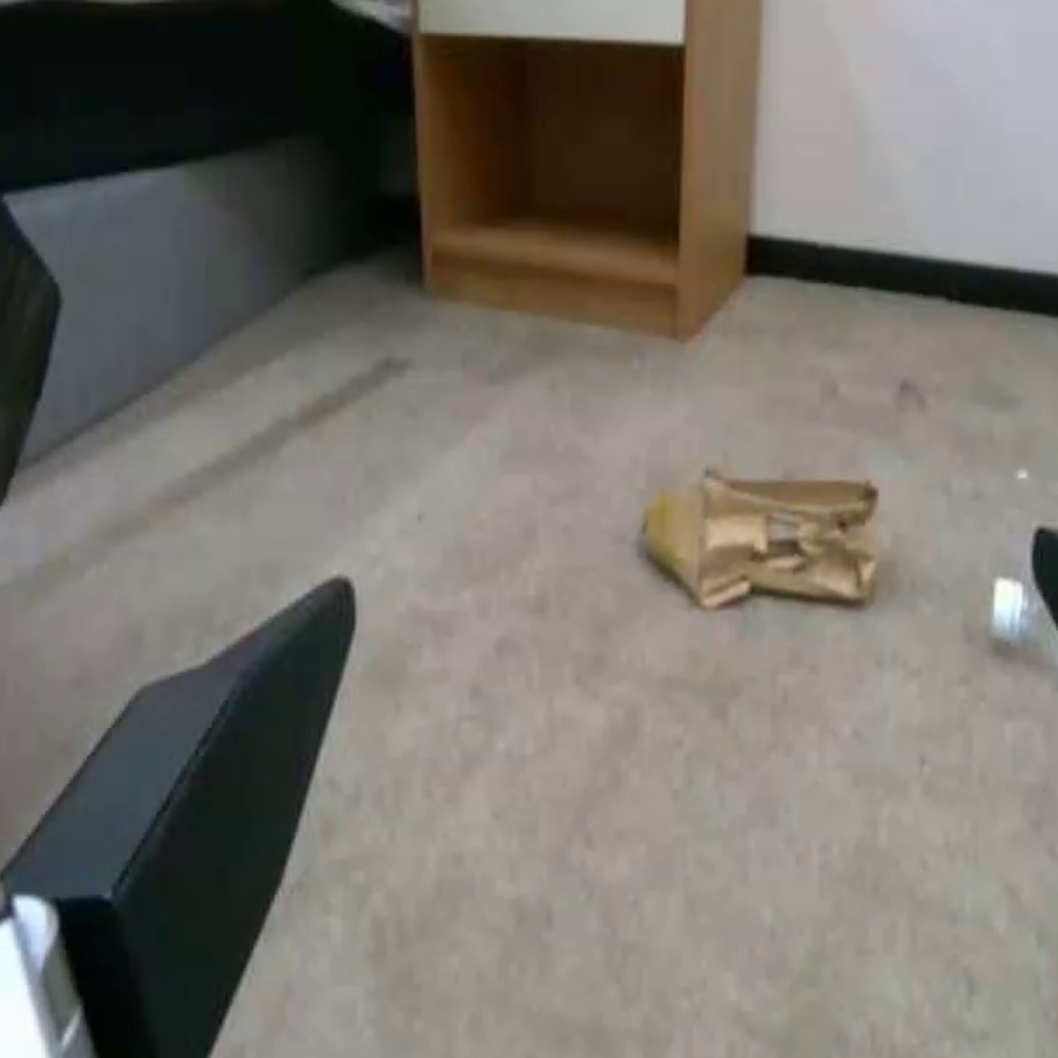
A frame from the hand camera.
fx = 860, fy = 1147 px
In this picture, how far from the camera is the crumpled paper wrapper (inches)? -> approx. 25.2 in
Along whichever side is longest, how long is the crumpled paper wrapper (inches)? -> approx. 6.9 in
